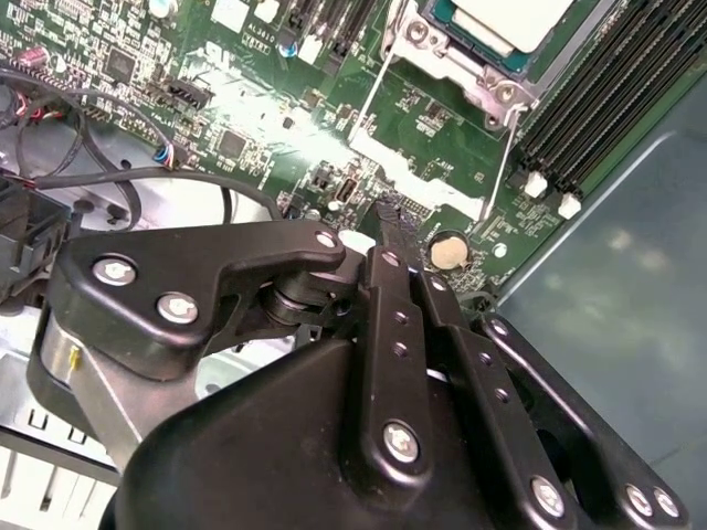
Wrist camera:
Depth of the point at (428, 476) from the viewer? Roughly 0.061 m.
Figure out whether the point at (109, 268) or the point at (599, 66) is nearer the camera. The point at (109, 268).
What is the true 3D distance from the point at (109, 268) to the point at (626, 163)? Roughly 0.218 m.
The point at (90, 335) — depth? Roughly 0.067 m.
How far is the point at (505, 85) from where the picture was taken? Roughly 0.184 m.
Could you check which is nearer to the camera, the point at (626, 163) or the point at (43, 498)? The point at (626, 163).
